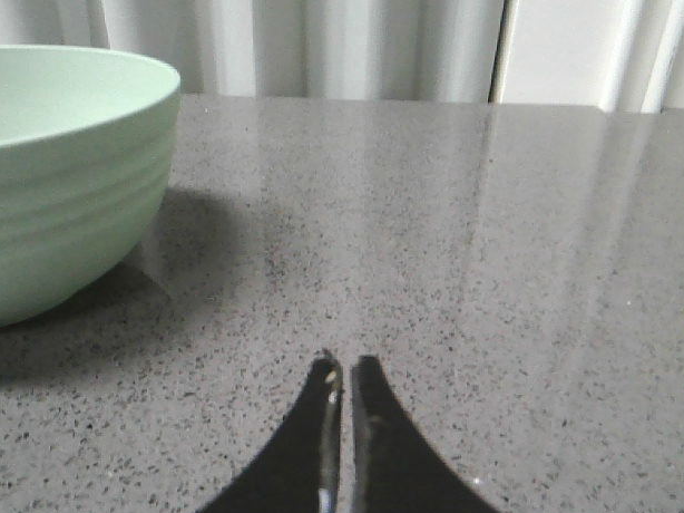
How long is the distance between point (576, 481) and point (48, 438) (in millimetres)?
179

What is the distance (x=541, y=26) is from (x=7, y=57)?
504 millimetres

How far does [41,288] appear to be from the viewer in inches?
8.30

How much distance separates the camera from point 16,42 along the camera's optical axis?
2.016 feet

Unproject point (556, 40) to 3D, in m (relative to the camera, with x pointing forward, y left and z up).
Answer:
(0.587, -0.230, 0.232)

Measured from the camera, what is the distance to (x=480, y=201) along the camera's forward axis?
1.243ft

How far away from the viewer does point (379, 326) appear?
25.2 centimetres

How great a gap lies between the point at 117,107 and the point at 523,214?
25.9cm

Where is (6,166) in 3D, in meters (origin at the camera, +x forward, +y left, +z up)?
(0.171, 0.105, 0.028)

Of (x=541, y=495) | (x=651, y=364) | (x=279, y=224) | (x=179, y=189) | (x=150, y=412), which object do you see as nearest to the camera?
(x=541, y=495)

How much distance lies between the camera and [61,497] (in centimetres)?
17.1

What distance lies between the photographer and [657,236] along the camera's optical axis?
33.8 centimetres

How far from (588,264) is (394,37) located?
0.397m

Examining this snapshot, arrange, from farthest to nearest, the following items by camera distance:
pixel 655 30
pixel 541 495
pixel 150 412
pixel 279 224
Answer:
pixel 655 30 > pixel 279 224 > pixel 150 412 > pixel 541 495

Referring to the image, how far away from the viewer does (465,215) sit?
1.175 feet

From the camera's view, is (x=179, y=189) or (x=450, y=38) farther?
(x=450, y=38)

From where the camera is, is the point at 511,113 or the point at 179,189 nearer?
the point at 179,189

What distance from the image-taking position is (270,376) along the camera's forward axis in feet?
0.721

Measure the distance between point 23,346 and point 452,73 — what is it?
0.531m

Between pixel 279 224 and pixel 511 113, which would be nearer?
pixel 279 224

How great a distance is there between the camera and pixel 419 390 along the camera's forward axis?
0.708 feet

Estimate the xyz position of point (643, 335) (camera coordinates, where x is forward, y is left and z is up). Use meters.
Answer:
(0.252, -0.138, -0.036)

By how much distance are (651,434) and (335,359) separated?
4.70 inches
